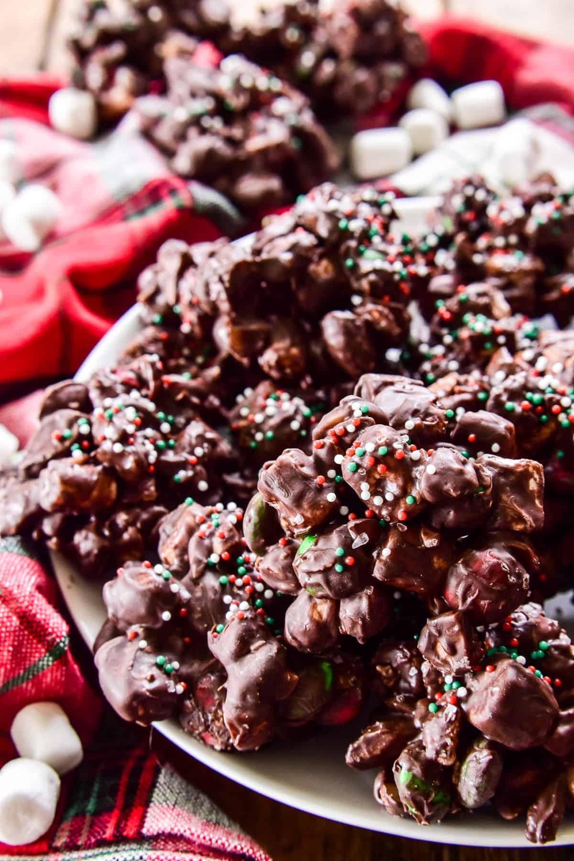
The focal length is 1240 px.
- Give the 3D distance separating the white mini marshmallow at 47,736 and the chocolate candy cluster at 238,131. Report lengths in inches.
- 6.1 inches
- Which one is less deep in the scene, the white mini marshmallow at 47,736 or the chocolate candy cluster at 238,131?
- the white mini marshmallow
- What's the depth of point 401,474 in this frame in inches?
- 6.9 inches
